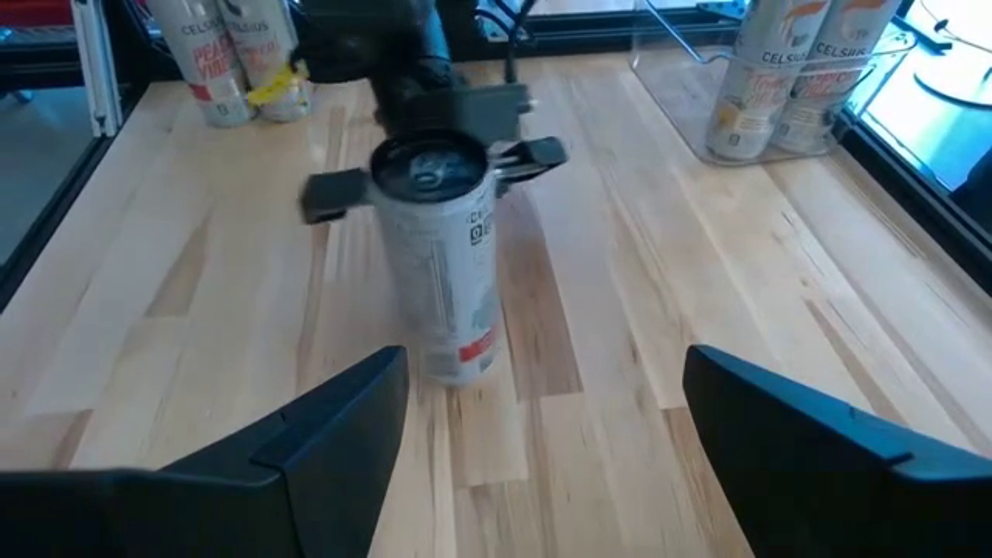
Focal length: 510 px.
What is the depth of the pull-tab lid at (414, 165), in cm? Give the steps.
True size ≈ 5.6 cm
Opposite edges: (371, 165), (487, 165)
Size in the image = 487 - 371 = 116 px
Distance = focal length * true size / size in the image = 510 * 5.6 / 116 = 24.6 cm
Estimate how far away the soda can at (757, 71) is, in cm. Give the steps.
True size ≈ 5.4 cm
Opposite edges: (730, 60), (790, 86)
Size in the image = sqrt((790 - 730)^2 + (86 - 60)^2) = 65 px
Distance = focal length * true size / size in the image = 510 * 5.4 / 65 = 42.4 cm
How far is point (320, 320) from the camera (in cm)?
36.0
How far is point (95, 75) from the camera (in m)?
0.50
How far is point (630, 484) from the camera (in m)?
0.29
